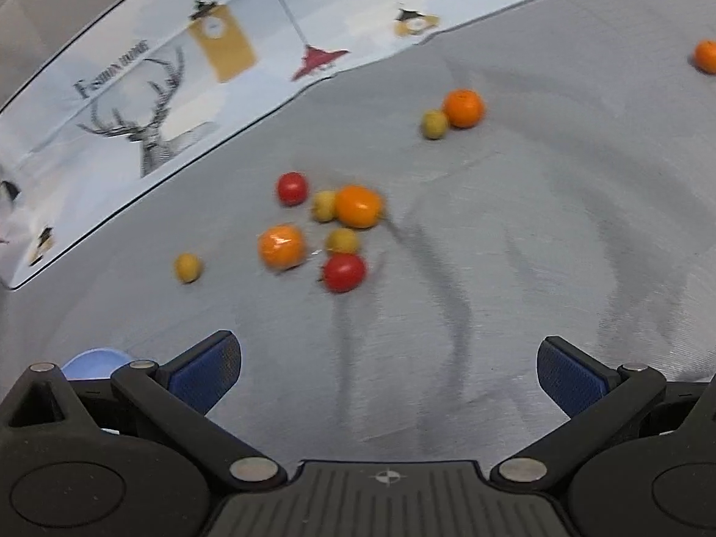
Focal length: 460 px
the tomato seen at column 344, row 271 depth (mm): 350
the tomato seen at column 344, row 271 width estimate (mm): 34
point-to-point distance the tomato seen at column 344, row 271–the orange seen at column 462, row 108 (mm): 188
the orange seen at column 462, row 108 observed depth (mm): 412
